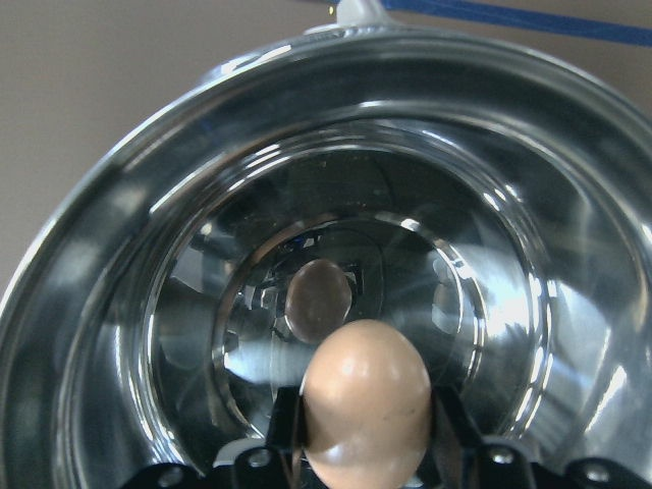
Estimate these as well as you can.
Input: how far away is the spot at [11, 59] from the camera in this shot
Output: The camera is 22.6cm from the spot at [11, 59].
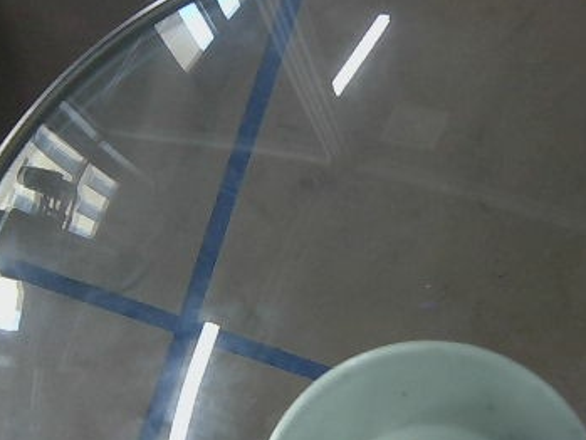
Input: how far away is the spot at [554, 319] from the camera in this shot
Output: The camera is 37.4cm from the spot at [554, 319].
